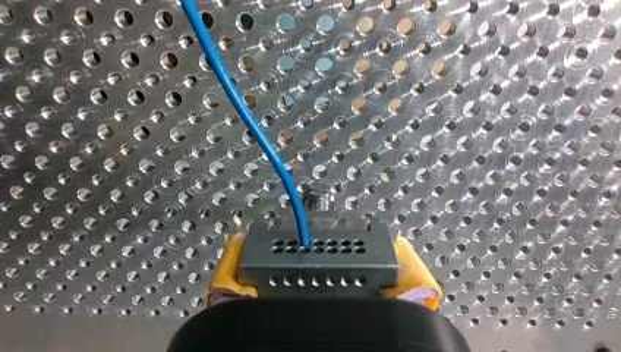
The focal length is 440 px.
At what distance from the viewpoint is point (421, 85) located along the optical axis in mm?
237

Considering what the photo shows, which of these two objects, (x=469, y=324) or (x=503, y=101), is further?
(x=469, y=324)

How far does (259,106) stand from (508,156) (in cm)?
14.4

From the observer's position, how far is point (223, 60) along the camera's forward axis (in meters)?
0.230

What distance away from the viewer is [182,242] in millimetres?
282

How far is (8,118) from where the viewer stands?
245 millimetres

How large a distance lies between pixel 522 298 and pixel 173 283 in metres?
0.235

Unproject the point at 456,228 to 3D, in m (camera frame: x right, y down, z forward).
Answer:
(0.090, 0.025, 0.275)

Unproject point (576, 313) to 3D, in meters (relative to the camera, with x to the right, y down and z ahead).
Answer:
(0.184, 0.087, 0.308)

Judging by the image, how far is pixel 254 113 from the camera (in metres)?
0.243

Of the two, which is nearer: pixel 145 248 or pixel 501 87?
pixel 501 87

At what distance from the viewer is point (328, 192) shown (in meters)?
0.265

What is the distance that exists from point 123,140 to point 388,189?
0.156m

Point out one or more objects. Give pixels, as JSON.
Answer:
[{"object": "cable", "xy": [252, 128]}, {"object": "connector", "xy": [318, 254]}]

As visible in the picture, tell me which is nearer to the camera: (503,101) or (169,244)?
(503,101)

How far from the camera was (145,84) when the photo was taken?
0.236 m

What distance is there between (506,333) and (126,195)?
27.2 centimetres

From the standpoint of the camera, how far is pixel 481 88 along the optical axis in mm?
235
